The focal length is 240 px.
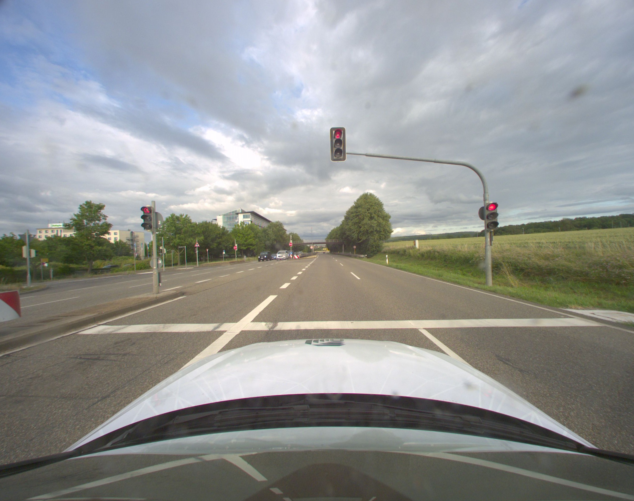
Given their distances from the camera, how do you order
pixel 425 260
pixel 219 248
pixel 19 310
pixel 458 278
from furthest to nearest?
pixel 219 248
pixel 425 260
pixel 458 278
pixel 19 310

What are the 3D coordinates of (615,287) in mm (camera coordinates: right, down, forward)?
(9905, 1276, 7985)

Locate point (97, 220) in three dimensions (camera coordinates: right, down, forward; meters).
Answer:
(-40.89, -5.25, 43.29)

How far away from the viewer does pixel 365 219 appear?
45854mm

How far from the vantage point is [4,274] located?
144 feet

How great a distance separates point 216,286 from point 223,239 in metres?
51.4

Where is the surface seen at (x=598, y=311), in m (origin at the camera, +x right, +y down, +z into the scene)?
(6.78, 1.50, 5.80)

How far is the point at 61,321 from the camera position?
5127 millimetres

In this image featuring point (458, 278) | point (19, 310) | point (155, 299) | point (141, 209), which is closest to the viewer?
point (19, 310)

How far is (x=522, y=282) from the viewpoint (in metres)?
10.4

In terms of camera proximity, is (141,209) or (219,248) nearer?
(141,209)

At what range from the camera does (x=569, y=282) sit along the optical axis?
9337 mm

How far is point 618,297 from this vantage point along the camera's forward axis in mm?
7552

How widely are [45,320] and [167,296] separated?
2.77 meters

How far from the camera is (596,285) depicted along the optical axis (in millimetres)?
8522

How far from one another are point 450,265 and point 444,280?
8.73 meters

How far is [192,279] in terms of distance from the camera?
51.1 feet

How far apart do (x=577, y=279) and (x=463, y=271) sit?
668 cm

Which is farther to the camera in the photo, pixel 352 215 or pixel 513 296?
pixel 352 215

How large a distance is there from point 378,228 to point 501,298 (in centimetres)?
3997

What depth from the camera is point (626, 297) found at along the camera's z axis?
7.41 meters

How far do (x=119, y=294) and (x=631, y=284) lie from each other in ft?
62.0

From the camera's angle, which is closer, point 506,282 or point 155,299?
point 155,299
